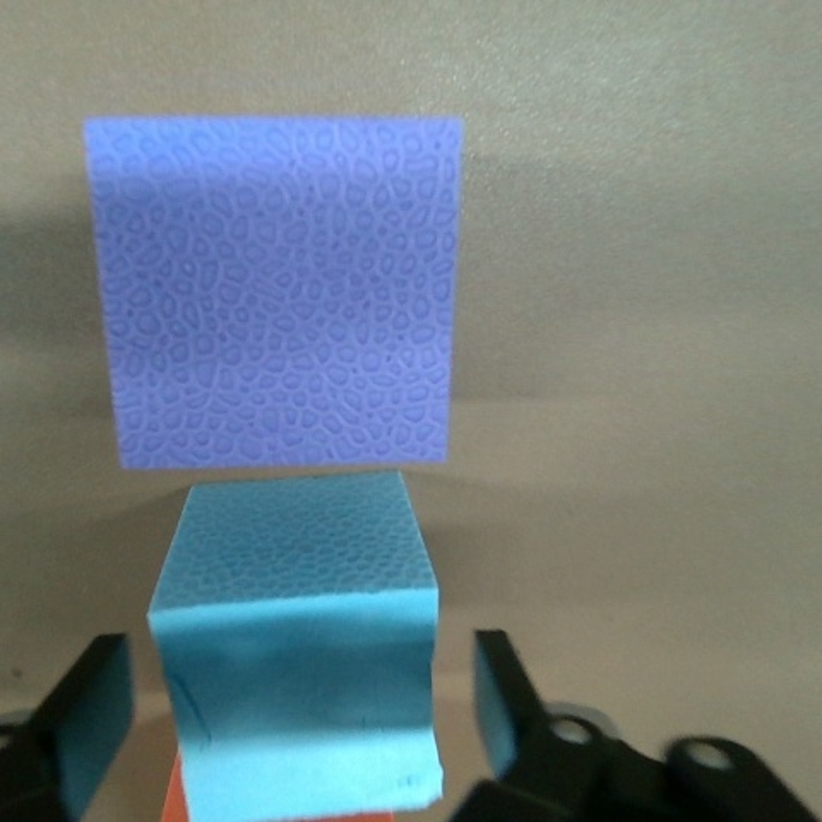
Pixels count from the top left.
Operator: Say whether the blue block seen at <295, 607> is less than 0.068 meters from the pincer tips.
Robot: yep
